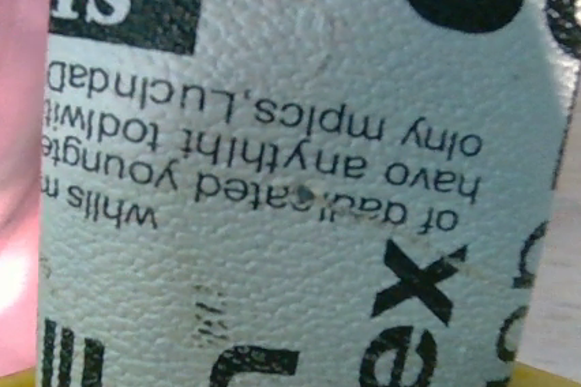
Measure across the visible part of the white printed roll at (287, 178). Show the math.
Real size: about 5.5 cm
Edges: (42, 173), (553, 185)
Apparent size = sqrt((553 - 42)^2 + (185 - 173)^2) = 511 px
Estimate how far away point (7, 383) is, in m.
0.08
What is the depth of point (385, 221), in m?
0.06
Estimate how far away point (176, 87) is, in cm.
5.3
